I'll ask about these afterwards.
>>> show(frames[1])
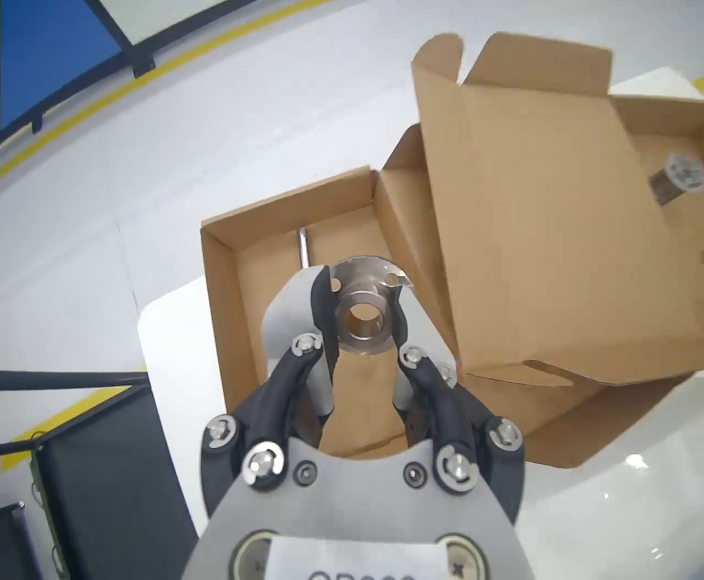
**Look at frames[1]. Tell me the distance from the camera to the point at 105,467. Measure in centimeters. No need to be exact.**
It's about 51 centimeters away.

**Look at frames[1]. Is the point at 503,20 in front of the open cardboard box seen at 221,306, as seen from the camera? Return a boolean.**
False

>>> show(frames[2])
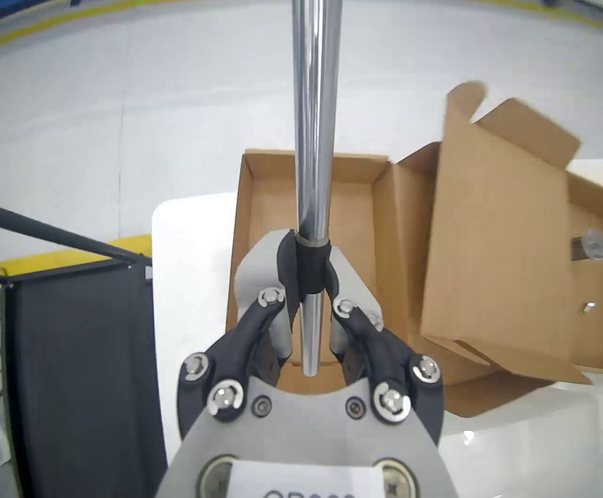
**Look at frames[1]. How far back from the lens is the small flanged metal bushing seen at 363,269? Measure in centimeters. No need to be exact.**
13 centimeters or so.

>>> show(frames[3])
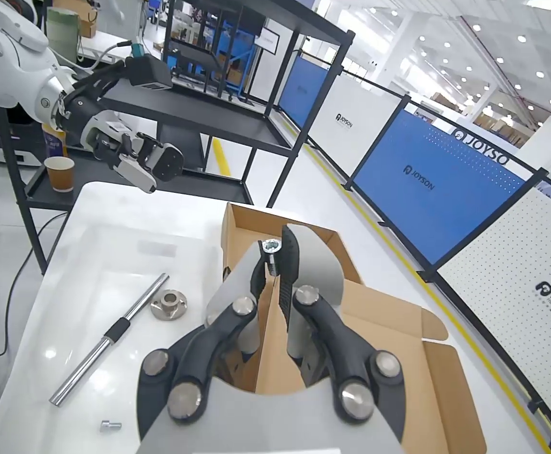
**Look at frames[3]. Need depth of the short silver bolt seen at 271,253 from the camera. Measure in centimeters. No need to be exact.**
About 11 centimeters from the camera.

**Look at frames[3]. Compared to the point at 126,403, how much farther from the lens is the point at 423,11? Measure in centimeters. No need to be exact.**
The point at 423,11 sits 306 centimeters further back.

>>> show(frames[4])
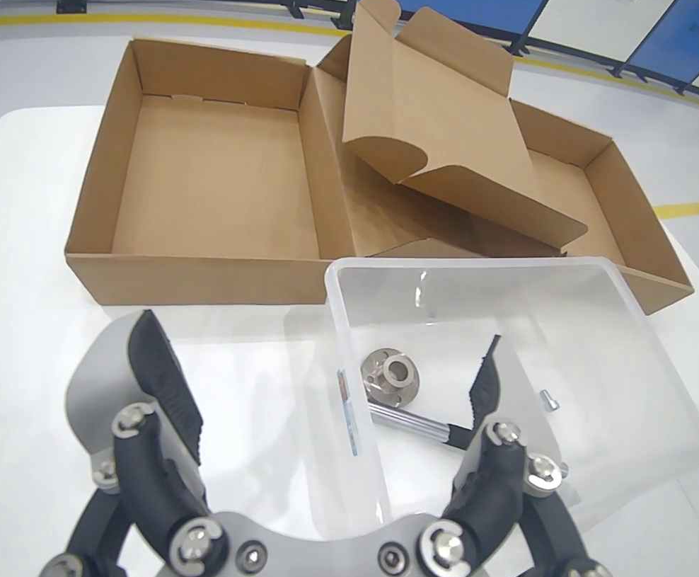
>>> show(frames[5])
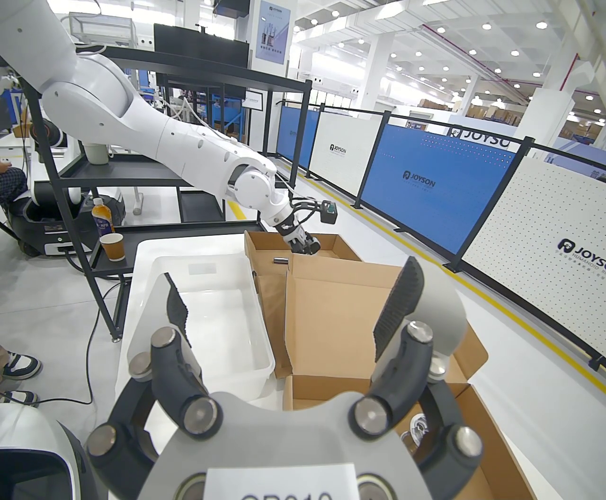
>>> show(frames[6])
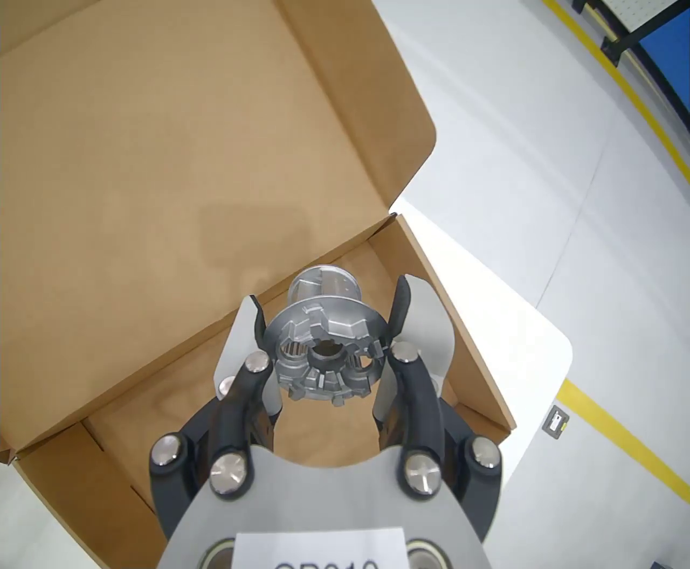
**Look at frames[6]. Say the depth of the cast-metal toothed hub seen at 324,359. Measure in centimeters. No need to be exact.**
Its depth is about 12 centimeters.

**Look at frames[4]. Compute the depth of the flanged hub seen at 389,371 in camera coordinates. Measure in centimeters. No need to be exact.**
32 centimeters.

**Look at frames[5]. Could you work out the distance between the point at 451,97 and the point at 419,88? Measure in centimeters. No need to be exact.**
82 centimeters

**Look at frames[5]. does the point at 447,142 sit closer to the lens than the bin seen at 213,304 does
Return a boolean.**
False

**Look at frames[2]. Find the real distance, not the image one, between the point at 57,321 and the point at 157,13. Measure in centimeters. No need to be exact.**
Roughly 171 centimeters in a straight line.

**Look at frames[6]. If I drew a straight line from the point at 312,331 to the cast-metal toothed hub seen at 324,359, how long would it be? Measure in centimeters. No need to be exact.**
roughly 2 centimeters

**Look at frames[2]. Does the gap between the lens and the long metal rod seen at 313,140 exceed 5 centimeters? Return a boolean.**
True

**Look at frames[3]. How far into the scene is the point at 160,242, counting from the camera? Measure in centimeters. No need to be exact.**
46 centimeters or so.

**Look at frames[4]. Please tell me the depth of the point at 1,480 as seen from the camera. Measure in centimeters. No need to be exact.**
Estimated at 19 centimeters.

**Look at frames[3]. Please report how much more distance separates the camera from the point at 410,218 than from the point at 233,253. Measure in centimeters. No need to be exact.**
About 162 centimeters.

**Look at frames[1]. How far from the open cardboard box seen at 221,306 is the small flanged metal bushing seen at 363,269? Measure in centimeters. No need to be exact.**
22 centimeters or so.

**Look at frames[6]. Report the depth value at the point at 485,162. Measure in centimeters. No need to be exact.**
It's about 89 centimeters away.

